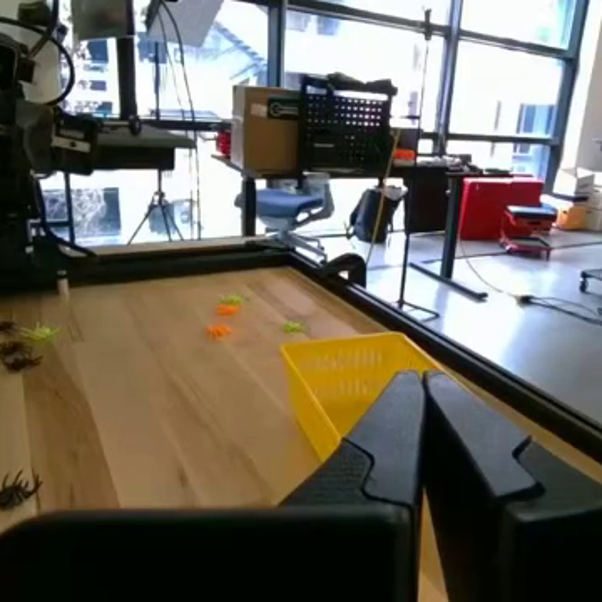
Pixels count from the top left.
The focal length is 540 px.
Along the image's vertical axis, the black spider at pixel (17, 492) is displaced from the yellow basket at pixel (340, 368) in this direction: down.
Side of the gripper the yellow basket at pixel (340, 368) is on (as seen in the image): left
Looking at the black spider at pixel (17, 492), you'd find the gripper off to the right in this shot.
